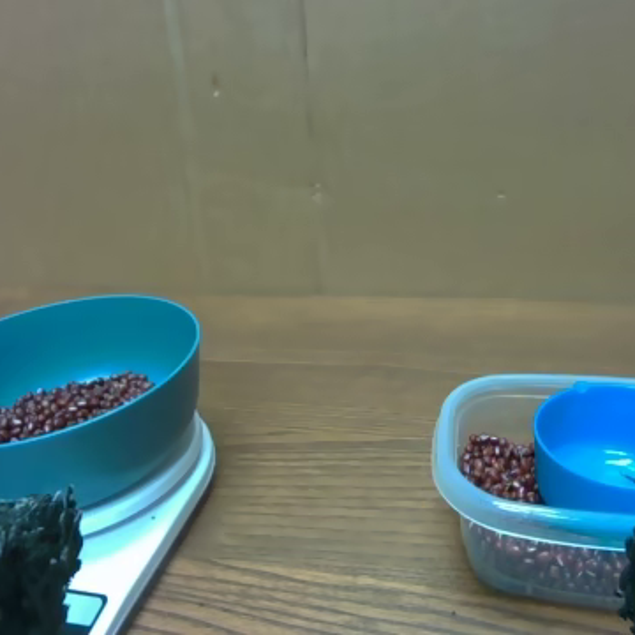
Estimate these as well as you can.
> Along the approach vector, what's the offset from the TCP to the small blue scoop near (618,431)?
Approx. 19.9 centimeters
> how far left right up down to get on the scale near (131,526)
Left: 12.7 centimeters; down: 16.5 centimeters
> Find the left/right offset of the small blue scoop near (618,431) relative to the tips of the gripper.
Right: 14.6 centimeters
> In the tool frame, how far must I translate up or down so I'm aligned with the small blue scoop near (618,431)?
Down: 12.5 centimeters
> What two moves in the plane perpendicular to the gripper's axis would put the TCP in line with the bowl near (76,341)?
Left: 20.3 centimeters; down: 11.3 centimeters
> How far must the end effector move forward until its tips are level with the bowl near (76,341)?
Approx. 28.6 centimeters
